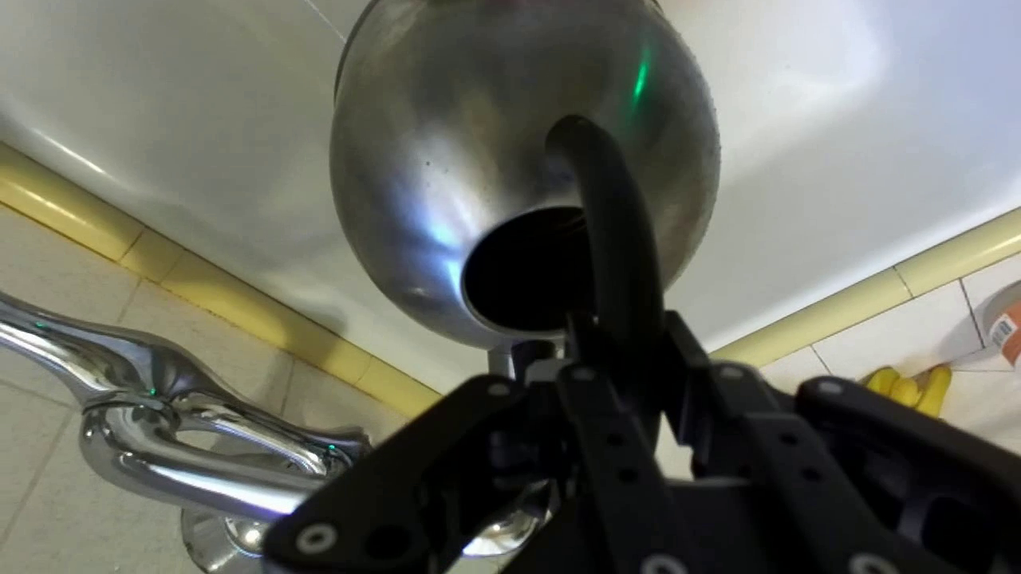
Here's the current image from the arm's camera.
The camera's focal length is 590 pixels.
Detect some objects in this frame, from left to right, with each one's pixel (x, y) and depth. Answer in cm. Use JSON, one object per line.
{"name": "chrome faucet", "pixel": [135, 391], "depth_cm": 21.7}
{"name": "yellow banana", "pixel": [930, 402], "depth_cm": 47.1}

